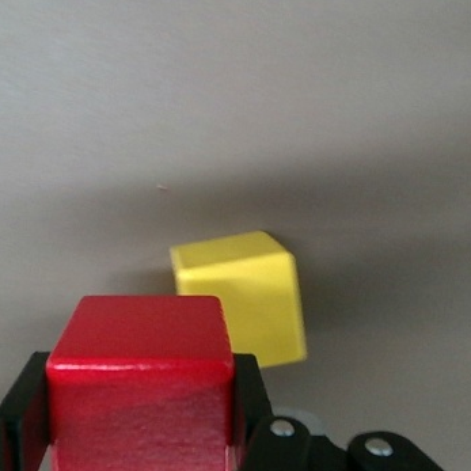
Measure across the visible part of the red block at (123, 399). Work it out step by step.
Actual size ≈ 4.8 cm
Edge pixels: (49, 399), (232, 399)
Size in the image = 232 − 49 = 183 px
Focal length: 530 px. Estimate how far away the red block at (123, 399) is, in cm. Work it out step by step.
Depth = focal length × actual size ÷ size in the image = 530 × 4.8 ÷ 183 = 13.9 cm
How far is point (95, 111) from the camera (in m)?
0.261
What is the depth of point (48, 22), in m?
0.255
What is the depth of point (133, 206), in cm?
26.7
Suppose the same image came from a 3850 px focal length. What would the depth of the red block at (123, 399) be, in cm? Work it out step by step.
Depth = focal length × actual size ÷ size in the image = 3850 × 4.8 ÷ 183 = 101.0 cm
